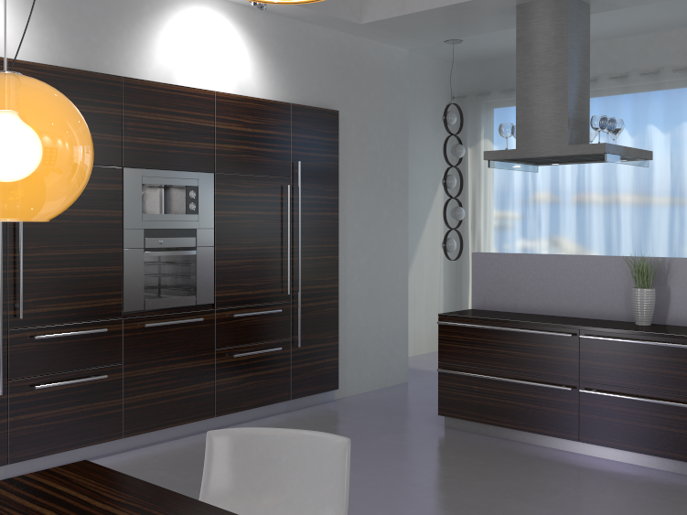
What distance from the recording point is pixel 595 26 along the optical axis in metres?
8.17

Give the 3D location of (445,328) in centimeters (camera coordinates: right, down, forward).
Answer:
(75, 53, 608)

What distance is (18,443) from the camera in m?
4.79

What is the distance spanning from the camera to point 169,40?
5.62 metres

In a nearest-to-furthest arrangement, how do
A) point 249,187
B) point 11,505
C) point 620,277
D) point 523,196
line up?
point 11,505, point 620,277, point 249,187, point 523,196

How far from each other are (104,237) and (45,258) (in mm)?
439

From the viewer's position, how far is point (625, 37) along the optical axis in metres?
8.66

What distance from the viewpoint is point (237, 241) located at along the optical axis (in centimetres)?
608

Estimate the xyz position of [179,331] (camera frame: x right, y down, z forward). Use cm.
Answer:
(-116, 52, 569)

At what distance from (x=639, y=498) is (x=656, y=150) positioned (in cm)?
480

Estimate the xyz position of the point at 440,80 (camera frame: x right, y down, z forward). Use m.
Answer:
(1.16, -2.14, 9.76)

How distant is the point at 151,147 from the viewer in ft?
17.9

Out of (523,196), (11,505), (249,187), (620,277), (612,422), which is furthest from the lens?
(523,196)

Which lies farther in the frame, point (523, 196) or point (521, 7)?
point (523, 196)

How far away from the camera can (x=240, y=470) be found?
9.24 feet

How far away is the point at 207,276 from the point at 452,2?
279 cm

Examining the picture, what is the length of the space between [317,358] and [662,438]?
2781mm

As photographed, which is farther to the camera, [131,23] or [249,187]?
[249,187]

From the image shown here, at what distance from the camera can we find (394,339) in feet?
25.4

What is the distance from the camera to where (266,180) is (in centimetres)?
630

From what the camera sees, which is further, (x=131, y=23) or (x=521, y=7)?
(x=521, y=7)

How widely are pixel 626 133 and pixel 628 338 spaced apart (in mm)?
4054

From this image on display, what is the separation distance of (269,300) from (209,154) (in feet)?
4.15
